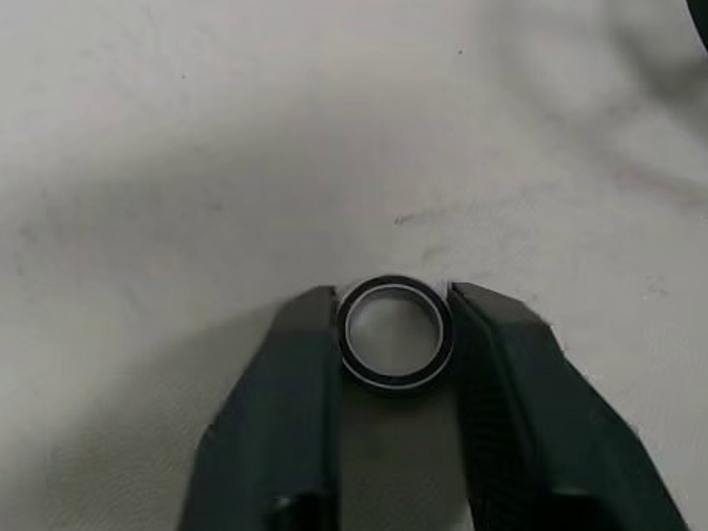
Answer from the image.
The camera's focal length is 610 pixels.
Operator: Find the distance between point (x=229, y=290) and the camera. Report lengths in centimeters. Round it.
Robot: 10 centimeters
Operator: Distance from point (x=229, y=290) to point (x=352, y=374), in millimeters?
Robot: 25 millimeters
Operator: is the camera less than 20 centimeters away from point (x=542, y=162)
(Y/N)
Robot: Y
